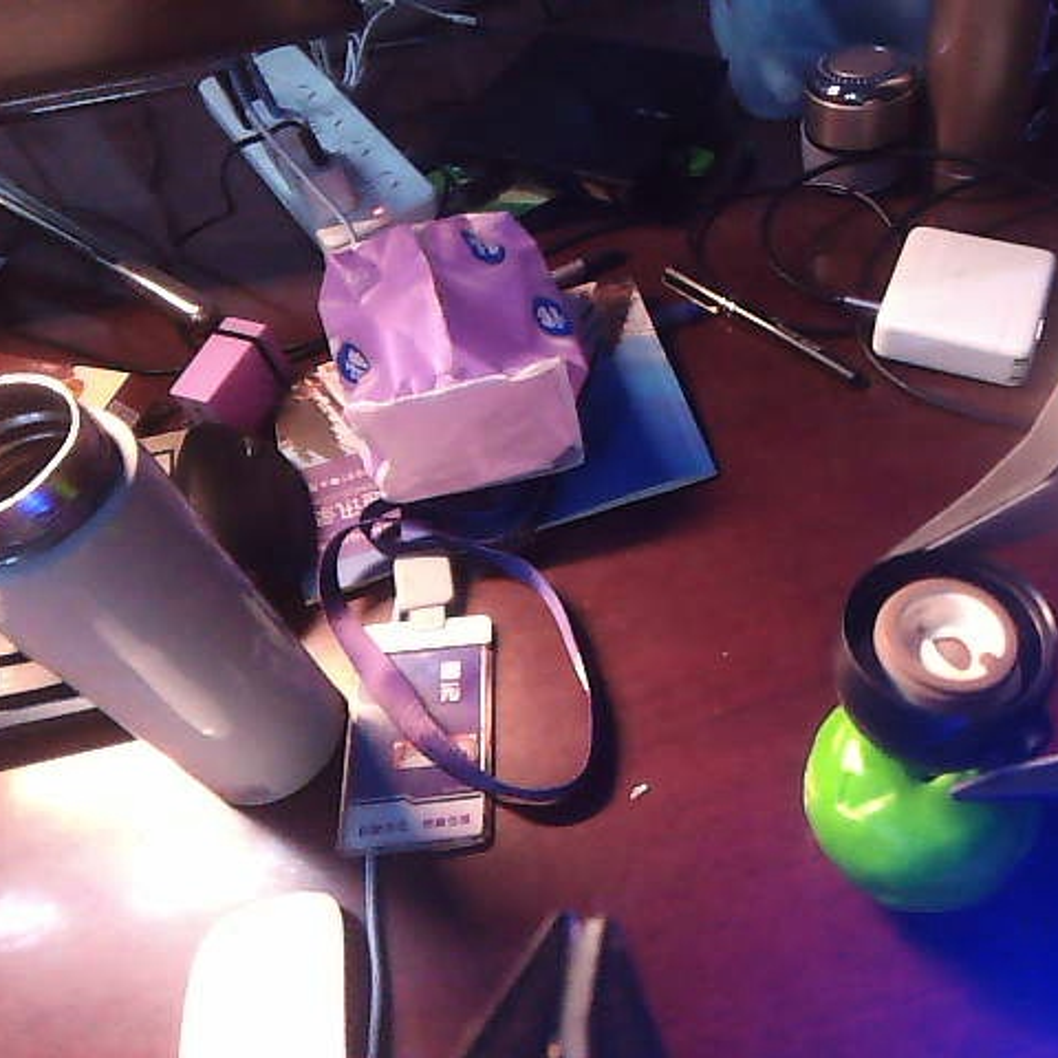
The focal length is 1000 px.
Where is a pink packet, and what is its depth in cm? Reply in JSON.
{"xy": [452, 355], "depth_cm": 43.4}
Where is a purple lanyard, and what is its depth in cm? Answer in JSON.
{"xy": [422, 730], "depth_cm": 42.5}
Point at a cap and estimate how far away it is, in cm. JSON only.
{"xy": [948, 649], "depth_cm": 29.8}
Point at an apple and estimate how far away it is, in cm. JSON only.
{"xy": [915, 827], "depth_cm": 32.7}
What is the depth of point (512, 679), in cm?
44.6
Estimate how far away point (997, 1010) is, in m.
0.355
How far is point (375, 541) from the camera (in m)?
0.478
